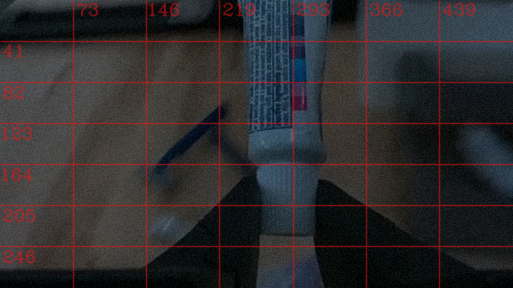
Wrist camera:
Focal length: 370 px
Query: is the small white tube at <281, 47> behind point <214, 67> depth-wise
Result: No.
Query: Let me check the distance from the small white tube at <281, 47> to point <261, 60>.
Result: 0.007 m.
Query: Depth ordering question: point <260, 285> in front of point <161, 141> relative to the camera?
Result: Yes.
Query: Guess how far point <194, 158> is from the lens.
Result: 0.340 m.
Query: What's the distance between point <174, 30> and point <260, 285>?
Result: 0.370 m.
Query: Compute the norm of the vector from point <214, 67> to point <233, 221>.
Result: 0.375 m.
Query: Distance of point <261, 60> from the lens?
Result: 0.107 m.
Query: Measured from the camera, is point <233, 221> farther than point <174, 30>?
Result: No.
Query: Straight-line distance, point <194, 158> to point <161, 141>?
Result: 0.043 m.
